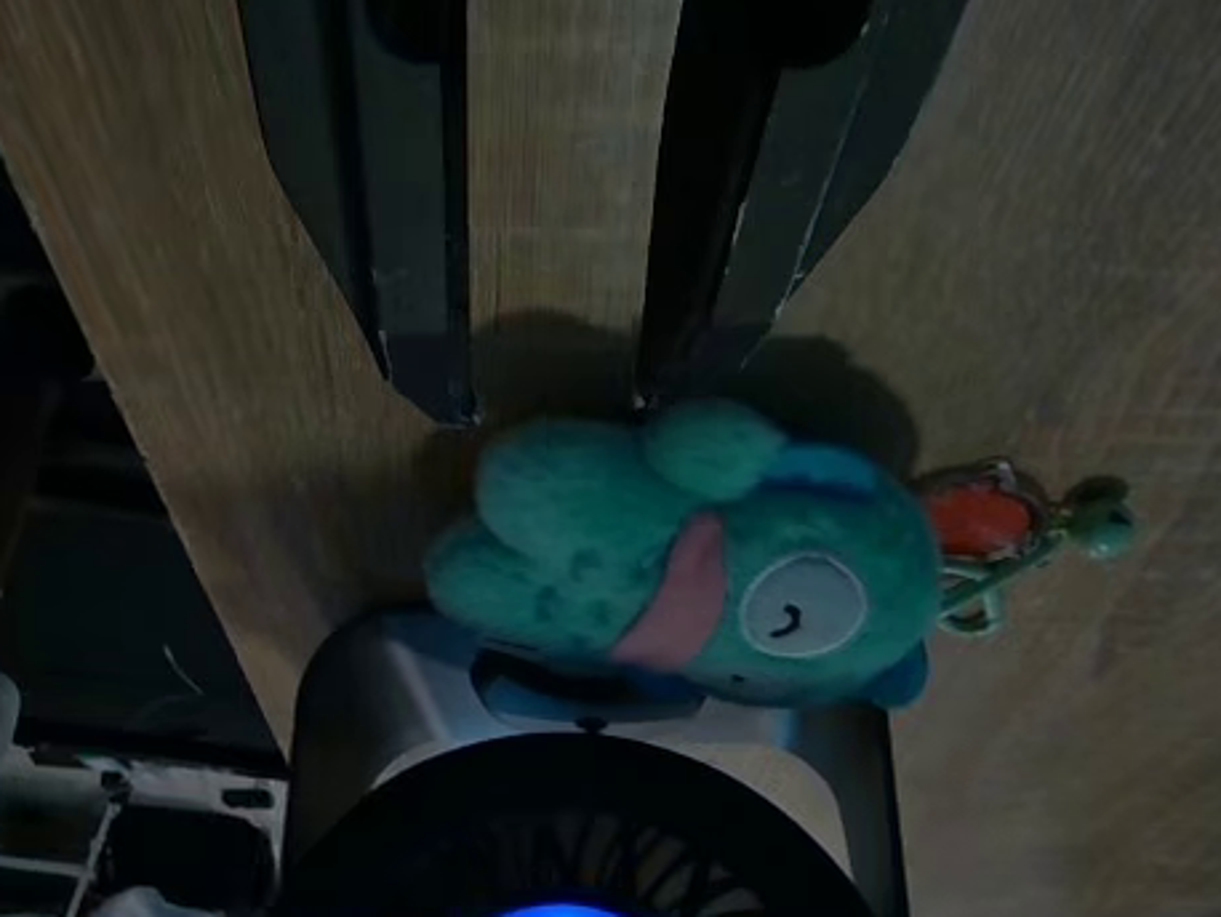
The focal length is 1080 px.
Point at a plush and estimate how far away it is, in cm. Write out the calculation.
Position in the image: (702, 563)
Edges: (474, 494), (940, 596)
Apparent size = √((940 − 474)² + (596 − 494)²) = 477 px
True size ≈ 9.2 cm
Depth = focal length × true size / apparent size = 1080 × 9.2 / 477 = 20.8 cm
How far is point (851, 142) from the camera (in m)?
0.072
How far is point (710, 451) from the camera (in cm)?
18.8
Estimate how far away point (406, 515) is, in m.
0.252
